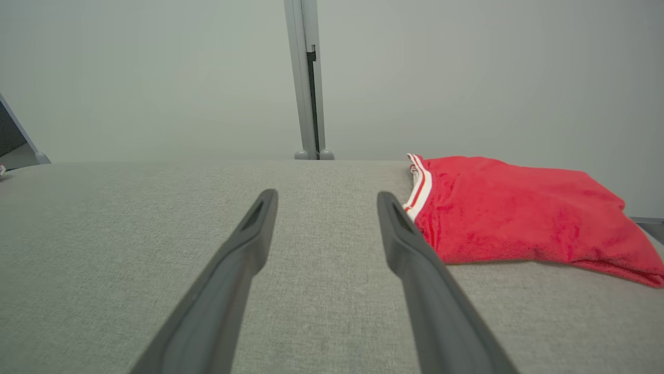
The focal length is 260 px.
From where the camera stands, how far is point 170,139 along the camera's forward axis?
2.411 feet

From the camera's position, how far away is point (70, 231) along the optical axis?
0.271 m

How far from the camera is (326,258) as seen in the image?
22.3 centimetres

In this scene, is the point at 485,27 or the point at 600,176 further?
the point at 600,176

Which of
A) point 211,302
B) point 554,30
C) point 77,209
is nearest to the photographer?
point 211,302

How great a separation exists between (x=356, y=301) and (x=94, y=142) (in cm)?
99.6

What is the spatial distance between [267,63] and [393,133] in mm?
345

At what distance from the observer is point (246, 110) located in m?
0.657

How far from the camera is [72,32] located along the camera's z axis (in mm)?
599

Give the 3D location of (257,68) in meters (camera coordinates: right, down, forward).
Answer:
(-0.171, -0.272, 0.595)

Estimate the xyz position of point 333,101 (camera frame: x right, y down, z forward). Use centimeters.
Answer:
(0.9, -20.2, 61.8)

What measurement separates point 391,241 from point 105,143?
101.5 cm

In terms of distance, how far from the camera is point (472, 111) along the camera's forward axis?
58.6cm

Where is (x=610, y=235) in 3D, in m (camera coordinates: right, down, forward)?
(0.241, 0.045, 0.204)

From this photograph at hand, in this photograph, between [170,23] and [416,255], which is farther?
[170,23]

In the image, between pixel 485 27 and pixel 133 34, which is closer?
pixel 485 27

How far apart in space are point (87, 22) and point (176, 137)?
331 mm

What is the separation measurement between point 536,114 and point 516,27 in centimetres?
19.9

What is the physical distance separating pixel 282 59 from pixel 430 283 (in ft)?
2.013

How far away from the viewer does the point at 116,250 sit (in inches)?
9.50

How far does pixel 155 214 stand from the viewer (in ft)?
0.949

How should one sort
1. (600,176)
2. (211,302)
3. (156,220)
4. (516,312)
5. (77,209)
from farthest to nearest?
(600,176) → (77,209) → (156,220) → (516,312) → (211,302)

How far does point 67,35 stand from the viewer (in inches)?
23.75
